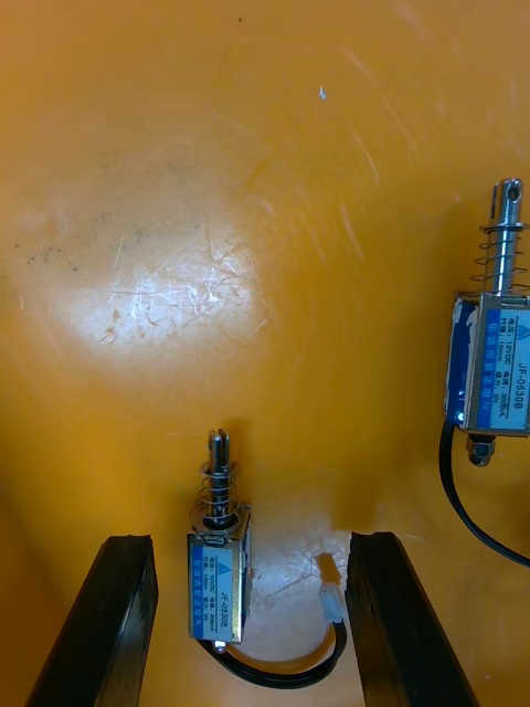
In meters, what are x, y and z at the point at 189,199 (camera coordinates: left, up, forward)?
(0.016, 0.035, 0.105)

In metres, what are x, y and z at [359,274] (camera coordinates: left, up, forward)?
(-0.025, 0.016, 0.104)

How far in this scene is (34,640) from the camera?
0.117 m

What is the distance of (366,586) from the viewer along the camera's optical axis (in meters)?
0.086

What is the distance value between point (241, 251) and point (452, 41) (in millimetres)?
65

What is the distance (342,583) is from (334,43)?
0.444 ft

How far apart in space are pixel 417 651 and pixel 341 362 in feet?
0.195

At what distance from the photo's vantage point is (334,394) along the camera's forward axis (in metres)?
0.109

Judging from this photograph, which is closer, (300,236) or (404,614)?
(404,614)

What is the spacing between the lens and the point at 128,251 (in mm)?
108

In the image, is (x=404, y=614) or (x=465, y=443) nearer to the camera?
(x=404, y=614)

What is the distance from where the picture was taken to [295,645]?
12.3cm

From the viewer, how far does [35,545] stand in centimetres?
12.4

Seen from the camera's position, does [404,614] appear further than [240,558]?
No

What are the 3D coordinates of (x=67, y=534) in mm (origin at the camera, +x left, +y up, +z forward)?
(53, -55, 123)

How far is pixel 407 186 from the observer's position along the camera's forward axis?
0.100 meters

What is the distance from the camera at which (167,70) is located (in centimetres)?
10.0

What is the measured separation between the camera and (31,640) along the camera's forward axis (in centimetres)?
11.7

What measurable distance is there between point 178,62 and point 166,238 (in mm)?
40

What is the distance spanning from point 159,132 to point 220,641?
12.5cm
